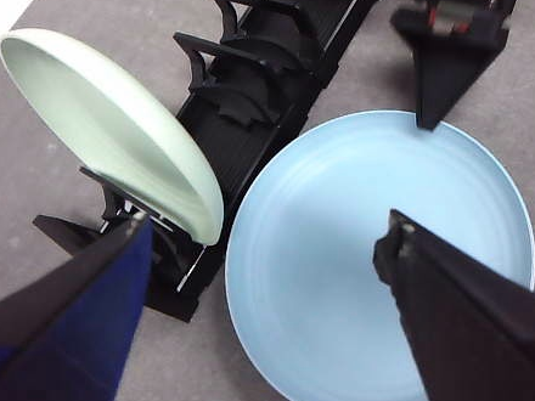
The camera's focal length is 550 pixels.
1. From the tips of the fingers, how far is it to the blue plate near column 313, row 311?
About 26.6 centimeters.
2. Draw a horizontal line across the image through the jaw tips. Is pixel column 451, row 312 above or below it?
Below.
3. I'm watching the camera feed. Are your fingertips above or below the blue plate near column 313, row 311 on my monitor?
Above.
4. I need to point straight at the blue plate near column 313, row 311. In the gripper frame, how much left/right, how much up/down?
3.0 centimeters to the right and 18.3 centimeters down.
